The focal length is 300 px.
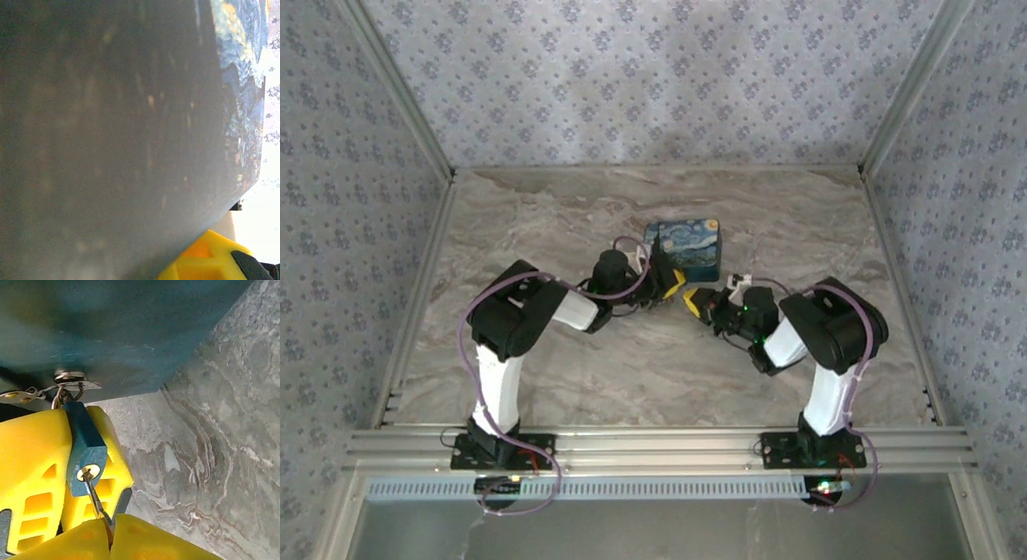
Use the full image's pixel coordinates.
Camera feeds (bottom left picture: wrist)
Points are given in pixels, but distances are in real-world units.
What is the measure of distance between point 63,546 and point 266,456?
0.076 meters

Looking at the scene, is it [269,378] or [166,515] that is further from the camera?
[166,515]

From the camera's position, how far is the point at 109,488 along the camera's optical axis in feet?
0.393

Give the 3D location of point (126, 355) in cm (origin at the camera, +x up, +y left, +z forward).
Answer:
(2.2, 0.5, 10.1)

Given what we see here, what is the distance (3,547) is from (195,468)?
9.9cm

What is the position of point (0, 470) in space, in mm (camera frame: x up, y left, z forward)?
(-18, 48, 98)

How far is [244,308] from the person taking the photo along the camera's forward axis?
110 millimetres

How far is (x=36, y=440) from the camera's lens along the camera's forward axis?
0.318 ft

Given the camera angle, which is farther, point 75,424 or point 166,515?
point 166,515

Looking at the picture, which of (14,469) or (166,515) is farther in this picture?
(166,515)

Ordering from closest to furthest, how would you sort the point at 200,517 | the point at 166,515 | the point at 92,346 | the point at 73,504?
1. the point at 92,346
2. the point at 73,504
3. the point at 200,517
4. the point at 166,515

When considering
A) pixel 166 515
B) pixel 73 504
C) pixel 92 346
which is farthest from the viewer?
pixel 166 515

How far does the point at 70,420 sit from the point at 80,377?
1.8 cm

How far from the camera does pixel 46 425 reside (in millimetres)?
98

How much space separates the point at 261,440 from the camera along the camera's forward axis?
0.111 metres

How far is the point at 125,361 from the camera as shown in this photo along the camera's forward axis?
0.107 m

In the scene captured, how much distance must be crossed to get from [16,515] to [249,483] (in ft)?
0.288

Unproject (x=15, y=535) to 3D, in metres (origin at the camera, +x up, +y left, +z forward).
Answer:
(-0.043, 0.046, 0.106)

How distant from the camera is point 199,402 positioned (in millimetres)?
148

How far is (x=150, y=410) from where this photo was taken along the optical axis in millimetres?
210

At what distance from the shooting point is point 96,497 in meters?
0.103

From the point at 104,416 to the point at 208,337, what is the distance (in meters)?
0.060

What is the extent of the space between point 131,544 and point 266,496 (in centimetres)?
6.2
